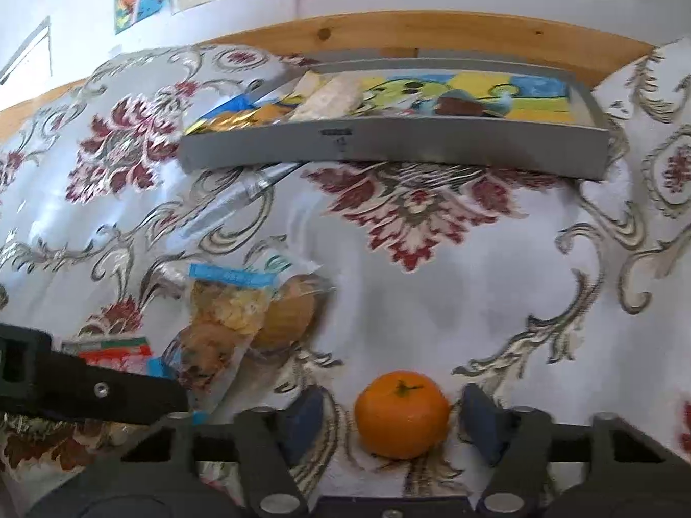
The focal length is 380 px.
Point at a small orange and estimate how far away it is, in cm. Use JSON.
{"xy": [401, 414], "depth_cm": 13.5}
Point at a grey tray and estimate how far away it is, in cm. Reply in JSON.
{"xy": [388, 141], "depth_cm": 23.8}
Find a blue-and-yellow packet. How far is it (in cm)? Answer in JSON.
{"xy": [230, 317], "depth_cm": 17.8}
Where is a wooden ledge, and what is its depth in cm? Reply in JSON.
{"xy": [439, 31], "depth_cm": 38.3}
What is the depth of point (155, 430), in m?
0.075
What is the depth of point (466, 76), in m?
0.391
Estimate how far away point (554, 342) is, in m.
0.170
